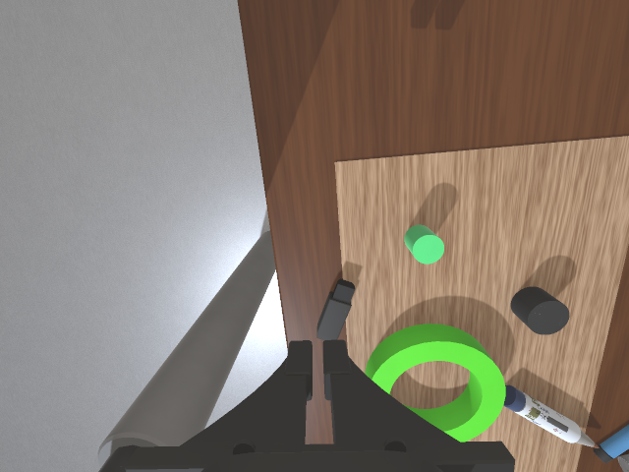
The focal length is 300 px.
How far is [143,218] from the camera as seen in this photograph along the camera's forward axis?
97.5cm

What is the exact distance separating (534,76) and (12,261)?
1491 mm

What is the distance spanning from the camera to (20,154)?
93.6 centimetres

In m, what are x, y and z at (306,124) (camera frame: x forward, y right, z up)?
(0.217, -0.006, 0.081)

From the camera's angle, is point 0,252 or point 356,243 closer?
point 356,243

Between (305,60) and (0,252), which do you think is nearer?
(305,60)

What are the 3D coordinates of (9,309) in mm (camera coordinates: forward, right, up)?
(1116, -1136, -273)

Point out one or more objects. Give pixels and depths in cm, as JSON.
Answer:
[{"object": "cap", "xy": [424, 244], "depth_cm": 21.0}, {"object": "plug", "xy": [335, 311], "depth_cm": 24.4}, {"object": "marker", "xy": [544, 417], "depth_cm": 25.8}]

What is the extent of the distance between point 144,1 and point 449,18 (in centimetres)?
93.4

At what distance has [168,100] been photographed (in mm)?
861

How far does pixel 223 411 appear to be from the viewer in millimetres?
1203

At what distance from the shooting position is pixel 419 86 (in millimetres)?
205

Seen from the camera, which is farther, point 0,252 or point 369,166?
point 0,252

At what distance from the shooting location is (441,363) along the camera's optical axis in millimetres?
269

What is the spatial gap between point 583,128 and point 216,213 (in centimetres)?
89.8

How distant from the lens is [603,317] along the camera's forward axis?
0.25m

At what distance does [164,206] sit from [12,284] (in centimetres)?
68.1

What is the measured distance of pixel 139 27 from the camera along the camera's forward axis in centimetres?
80.9
